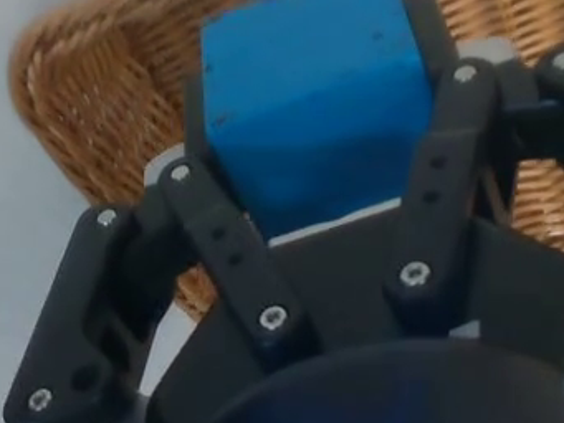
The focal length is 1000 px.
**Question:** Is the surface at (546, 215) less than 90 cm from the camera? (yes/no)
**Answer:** yes

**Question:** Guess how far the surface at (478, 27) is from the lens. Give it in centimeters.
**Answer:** 39.1 cm

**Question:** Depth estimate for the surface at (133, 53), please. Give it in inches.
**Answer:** 15.6 in

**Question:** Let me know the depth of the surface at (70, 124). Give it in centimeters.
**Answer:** 36.5 cm

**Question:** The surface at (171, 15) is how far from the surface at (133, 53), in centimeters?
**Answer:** 2.4 cm

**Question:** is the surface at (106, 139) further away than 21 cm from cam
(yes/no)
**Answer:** yes

